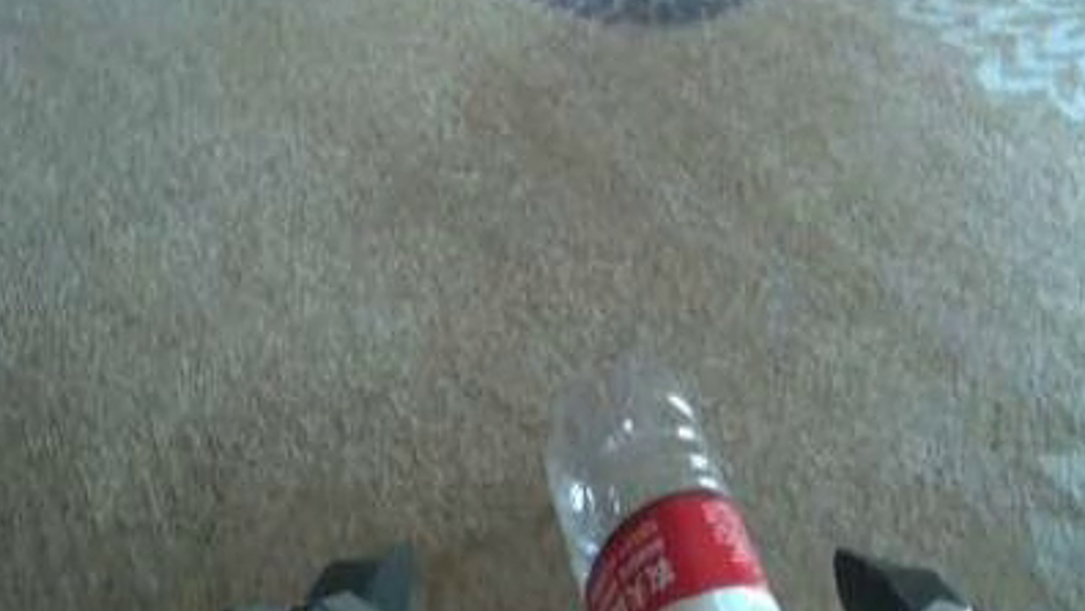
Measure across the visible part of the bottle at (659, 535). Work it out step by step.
Actual span ≈ 6.3 cm
Endpoints: (573, 571), (735, 504)
Span in pixels = √((735 - 573)² + (571 - 504)²) = 175 px
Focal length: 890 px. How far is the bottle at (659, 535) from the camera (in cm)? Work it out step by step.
Depth = focal length · actual span / span in pixels = 890 · 6.3 / 175 = 32.0 cm
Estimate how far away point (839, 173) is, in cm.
56.7
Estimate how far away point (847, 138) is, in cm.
59.3
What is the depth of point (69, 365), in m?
0.425
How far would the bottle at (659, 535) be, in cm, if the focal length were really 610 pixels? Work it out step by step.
Depth = focal length · actual span / span in pixels = 610 · 6.3 / 175 = 22.0 cm
